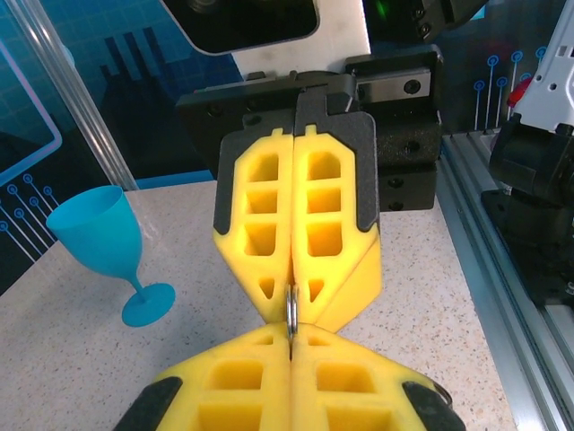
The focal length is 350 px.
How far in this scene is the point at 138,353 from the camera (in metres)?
0.414

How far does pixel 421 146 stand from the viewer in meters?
0.140

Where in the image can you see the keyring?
(292, 315)

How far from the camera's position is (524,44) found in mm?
571

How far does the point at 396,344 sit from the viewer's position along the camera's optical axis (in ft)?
1.154

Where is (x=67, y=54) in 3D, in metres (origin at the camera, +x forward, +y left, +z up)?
(0.690, 0.438, 0.321)

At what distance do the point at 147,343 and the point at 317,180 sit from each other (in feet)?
1.312

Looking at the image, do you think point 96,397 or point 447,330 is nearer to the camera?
point 447,330

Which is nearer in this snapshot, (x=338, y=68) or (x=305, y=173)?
(x=305, y=173)

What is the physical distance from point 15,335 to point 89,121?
461 millimetres

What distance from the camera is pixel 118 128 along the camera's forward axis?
783 millimetres

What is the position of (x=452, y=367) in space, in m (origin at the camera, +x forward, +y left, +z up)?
(0.321, -0.153, -0.141)

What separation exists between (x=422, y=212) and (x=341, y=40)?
0.425m

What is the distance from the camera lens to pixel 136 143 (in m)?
0.799

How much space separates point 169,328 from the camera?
0.436 m

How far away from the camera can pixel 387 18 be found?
7.76 inches

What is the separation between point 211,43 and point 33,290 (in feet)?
2.043
